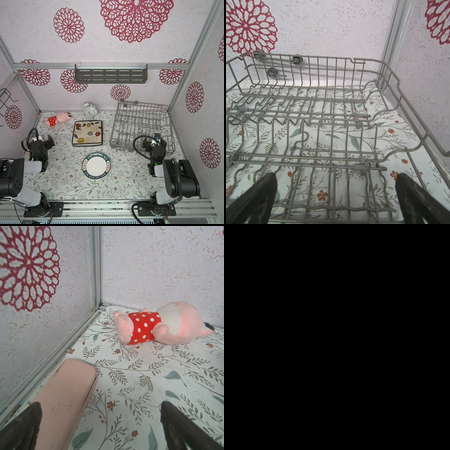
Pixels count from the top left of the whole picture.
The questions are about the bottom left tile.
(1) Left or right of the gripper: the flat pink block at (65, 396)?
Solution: left
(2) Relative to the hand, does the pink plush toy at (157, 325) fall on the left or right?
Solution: right
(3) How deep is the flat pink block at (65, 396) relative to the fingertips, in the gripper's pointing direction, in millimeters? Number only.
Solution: 67
